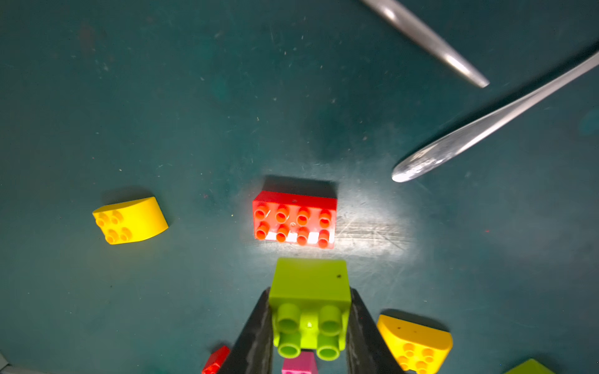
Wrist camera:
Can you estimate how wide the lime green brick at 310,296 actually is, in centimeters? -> ~3.1 cm.
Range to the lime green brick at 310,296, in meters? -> ~0.080 m.
